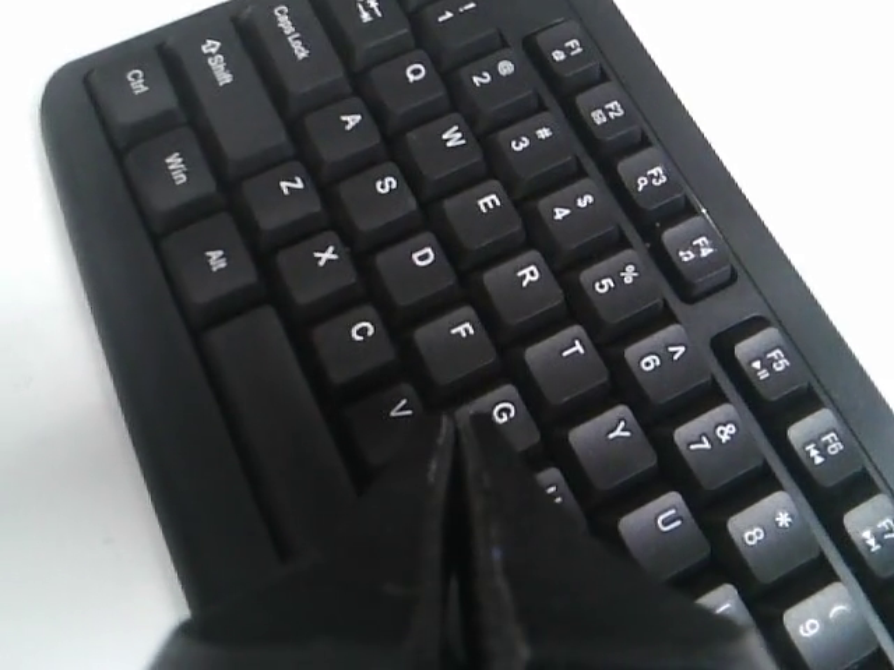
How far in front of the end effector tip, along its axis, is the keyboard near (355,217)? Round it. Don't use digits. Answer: five centimetres
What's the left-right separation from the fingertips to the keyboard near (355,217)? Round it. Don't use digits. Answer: two centimetres left
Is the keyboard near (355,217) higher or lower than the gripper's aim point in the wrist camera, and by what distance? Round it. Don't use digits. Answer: four centimetres up
